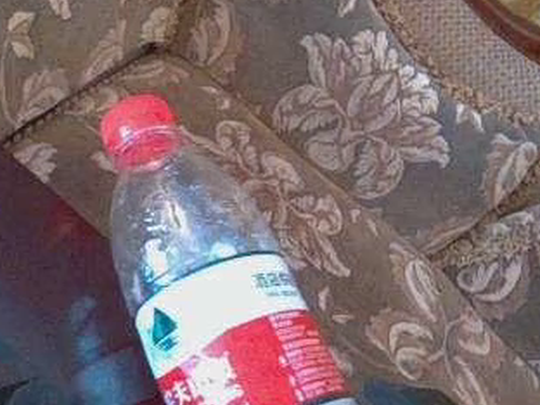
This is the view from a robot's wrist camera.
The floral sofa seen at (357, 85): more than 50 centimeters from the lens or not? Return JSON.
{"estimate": true}
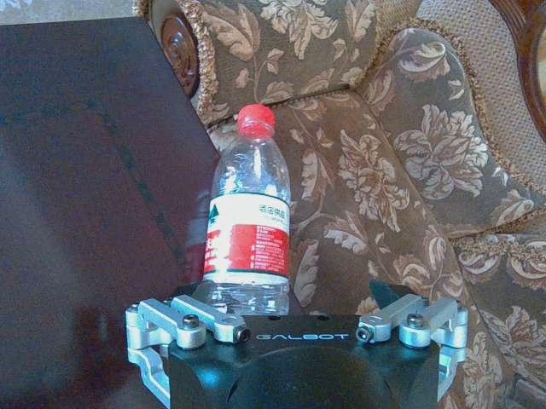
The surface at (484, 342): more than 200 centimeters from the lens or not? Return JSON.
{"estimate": false}
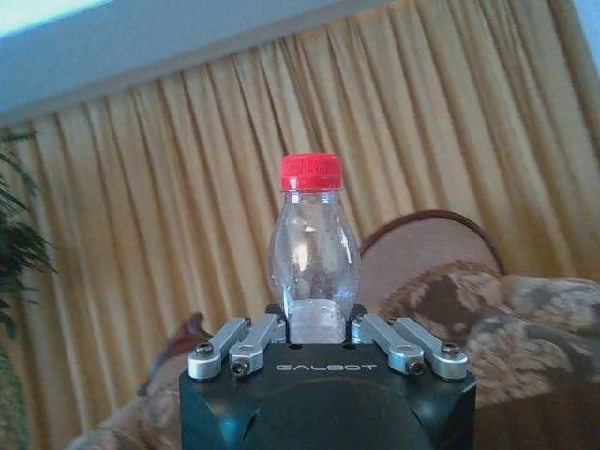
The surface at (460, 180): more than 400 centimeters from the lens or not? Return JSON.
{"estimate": false}
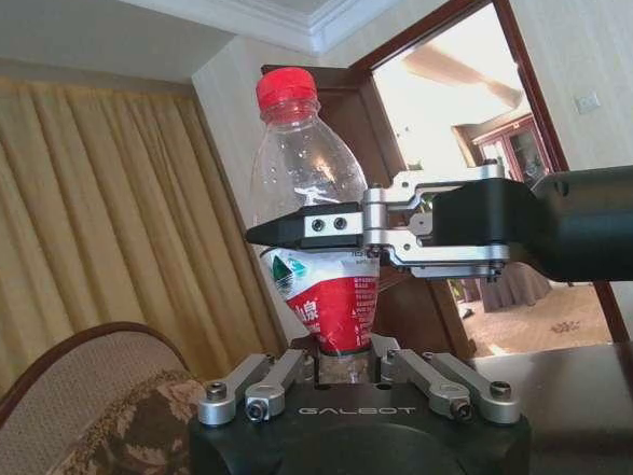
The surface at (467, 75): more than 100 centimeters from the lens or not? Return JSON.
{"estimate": true}
